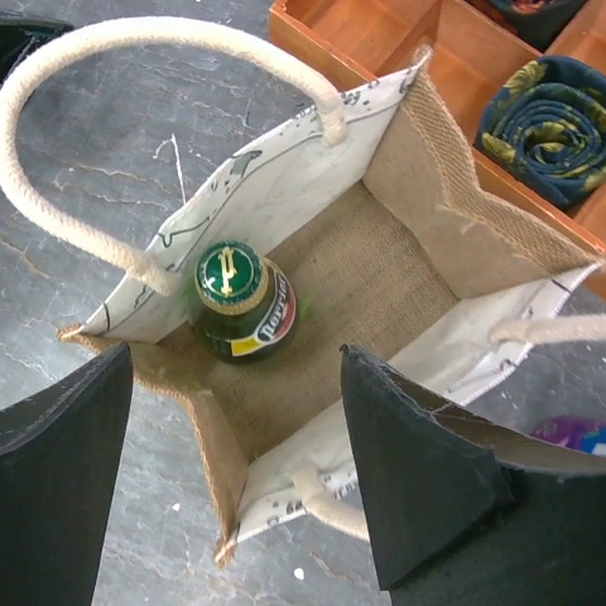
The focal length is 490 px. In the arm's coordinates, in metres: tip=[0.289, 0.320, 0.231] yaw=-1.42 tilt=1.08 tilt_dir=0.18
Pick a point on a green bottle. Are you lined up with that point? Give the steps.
Green bottle: at (245, 302)
Spot straight below the gripper: (252, 381)
Error right in the picture: about 0.002 m
Error up in the picture: about 0.024 m
Picture right, in the arm's axes = (cos(yaw), sin(yaw)) = (cos(-1.42), sin(-1.42)) = (0.150, -0.989)
Picture up, in the arm's axes = (-sin(yaw), cos(yaw)) = (0.989, 0.150)
Move = error right * picture right + error up * picture up = 0.002 * (0.150, -0.989) + 0.024 * (0.989, 0.150) = (0.024, 0.002) m
Target = tip + move = (0.289, 0.320) + (0.024, 0.002) = (0.313, 0.322) m
Distance to move = sqrt(0.024^2 + 0.002^2) = 0.024 m
Lined up (within 0.02 m)? 0.024 >= 0.02, so no
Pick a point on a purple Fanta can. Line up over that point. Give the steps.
Purple Fanta can: at (601, 438)
Spot straight below the gripper: (252, 381)
Error right in the picture: about 0.216 m
Error up in the picture: about -0.038 m
Picture right, in the arm's axes = (cos(yaw), sin(yaw)) = (cos(-1.42), sin(-1.42)) = (0.150, -0.989)
Picture up, in the arm's axes = (-sin(yaw), cos(yaw)) = (0.989, 0.150)
Move = error right * picture right + error up * picture up = 0.216 * (0.150, -0.989) + (-0.038) * (0.989, 0.150) = (-0.005, -0.219) m
Target = tip + move = (0.289, 0.320) + (-0.005, -0.219) = (0.284, 0.101) m
Distance to move = sqrt((-0.005)^2 + (-0.219)^2) = 0.219 m
Lined up before moving (within 0.02 m)? 0.219 >= 0.02, so no
